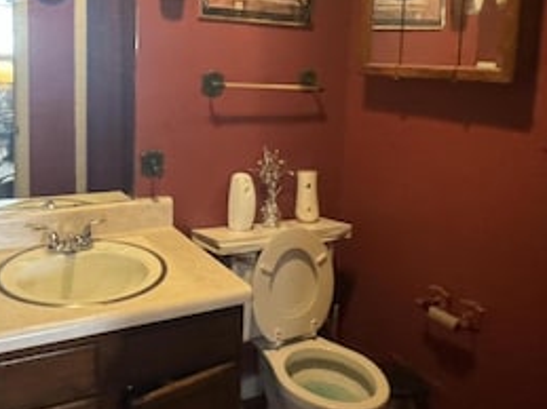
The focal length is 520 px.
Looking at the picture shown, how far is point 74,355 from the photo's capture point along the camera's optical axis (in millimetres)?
1281

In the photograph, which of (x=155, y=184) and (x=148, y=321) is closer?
(x=148, y=321)

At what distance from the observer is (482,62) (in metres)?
1.72

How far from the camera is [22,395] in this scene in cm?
123

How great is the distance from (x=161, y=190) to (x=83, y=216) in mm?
311

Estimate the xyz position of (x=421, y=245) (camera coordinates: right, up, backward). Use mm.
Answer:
(537, -126, -2118)

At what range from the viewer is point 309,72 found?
7.04 ft

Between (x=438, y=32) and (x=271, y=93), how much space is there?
657mm

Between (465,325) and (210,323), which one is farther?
(465,325)

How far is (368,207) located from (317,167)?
266mm

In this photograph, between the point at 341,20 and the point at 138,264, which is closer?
the point at 138,264

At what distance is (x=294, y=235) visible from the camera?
1.98m

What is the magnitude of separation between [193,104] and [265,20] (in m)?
0.45

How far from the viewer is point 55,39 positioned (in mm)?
1557

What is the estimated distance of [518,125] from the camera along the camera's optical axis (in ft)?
5.73

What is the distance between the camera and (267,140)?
2.13 meters

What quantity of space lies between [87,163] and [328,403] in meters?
1.10

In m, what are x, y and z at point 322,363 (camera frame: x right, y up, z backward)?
(0.15, -0.55, -2.07)

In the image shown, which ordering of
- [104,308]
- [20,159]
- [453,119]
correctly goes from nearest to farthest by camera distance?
[104,308], [20,159], [453,119]

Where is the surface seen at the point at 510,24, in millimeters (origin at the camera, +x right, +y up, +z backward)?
(699, 560, -1599)

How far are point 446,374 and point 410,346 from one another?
0.51ft

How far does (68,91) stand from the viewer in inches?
64.5

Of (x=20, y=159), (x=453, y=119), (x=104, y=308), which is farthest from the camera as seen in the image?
(x=453, y=119)
